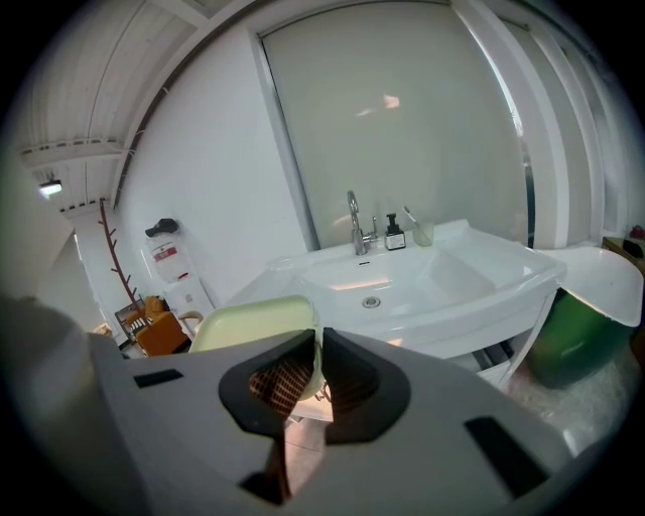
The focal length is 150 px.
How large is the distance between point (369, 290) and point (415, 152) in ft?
2.34

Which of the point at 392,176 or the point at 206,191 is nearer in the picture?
the point at 392,176

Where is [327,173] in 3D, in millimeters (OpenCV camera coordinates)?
(21, -433, 751)

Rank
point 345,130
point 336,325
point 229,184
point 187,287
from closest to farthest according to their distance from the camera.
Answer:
1. point 336,325
2. point 345,130
3. point 229,184
4. point 187,287

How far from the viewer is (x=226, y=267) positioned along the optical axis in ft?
3.15

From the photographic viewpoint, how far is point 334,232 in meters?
0.85

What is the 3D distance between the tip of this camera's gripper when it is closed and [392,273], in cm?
56.0

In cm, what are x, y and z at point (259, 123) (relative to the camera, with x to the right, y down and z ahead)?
(-31.9, -66.4, 58.9)

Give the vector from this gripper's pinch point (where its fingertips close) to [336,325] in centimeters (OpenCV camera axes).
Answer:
(5.1, 18.3, 38.0)

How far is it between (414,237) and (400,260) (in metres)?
0.12

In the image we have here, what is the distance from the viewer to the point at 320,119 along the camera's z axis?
0.66 metres

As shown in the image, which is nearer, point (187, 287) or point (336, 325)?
point (336, 325)

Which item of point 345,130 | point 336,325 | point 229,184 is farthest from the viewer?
point 229,184

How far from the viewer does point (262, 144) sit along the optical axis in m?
0.63

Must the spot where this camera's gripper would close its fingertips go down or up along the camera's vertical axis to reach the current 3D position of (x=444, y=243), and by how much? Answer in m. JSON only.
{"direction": "up", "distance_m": 0.101}

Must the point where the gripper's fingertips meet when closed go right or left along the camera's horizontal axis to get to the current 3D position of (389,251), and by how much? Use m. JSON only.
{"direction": "right", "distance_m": 0.275}

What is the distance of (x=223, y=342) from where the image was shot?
0.415ft

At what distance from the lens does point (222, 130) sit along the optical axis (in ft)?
2.10

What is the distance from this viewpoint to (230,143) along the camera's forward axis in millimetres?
658

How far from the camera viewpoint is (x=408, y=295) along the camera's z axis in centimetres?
51.1

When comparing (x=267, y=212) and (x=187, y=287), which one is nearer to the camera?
(x=267, y=212)

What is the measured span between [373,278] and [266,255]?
1.907 feet

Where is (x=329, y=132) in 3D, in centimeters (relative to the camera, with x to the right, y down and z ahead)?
(3.2, -64.7, 67.3)

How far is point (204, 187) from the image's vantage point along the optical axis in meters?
0.80

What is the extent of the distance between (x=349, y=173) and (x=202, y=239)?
1.09 meters

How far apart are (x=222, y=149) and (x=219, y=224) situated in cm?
45.6

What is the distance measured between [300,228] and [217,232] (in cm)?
60.8
